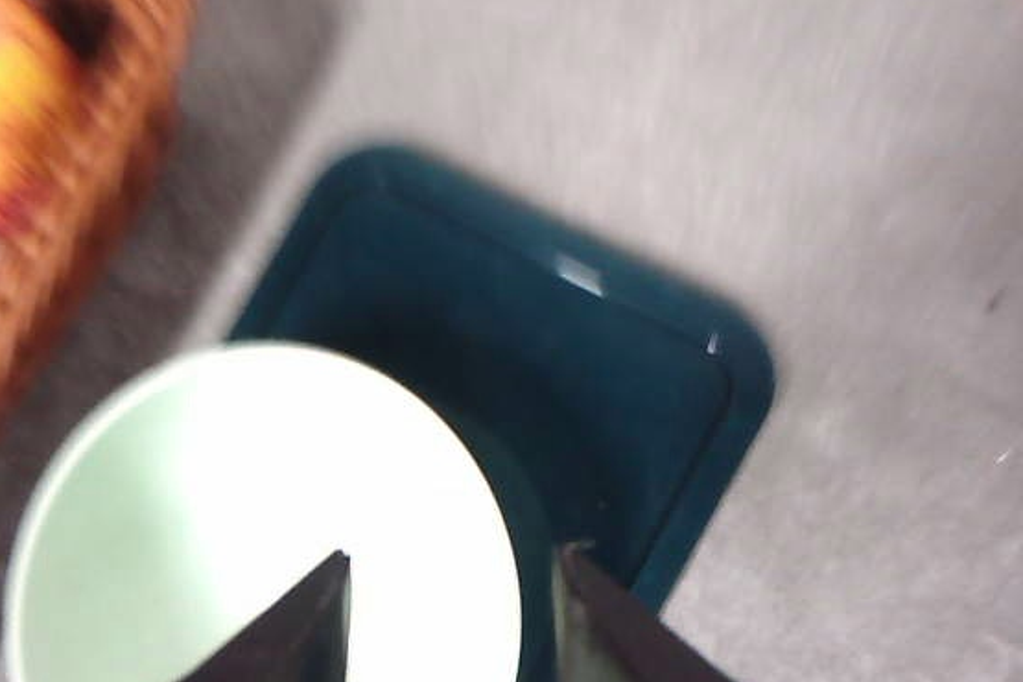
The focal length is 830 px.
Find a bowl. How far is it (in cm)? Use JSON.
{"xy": [242, 461], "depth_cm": 24.1}
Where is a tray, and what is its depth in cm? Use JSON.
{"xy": [607, 388], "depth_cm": 25.4}
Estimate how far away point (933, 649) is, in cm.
23.2
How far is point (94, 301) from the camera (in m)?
0.29
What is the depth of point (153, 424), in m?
0.22
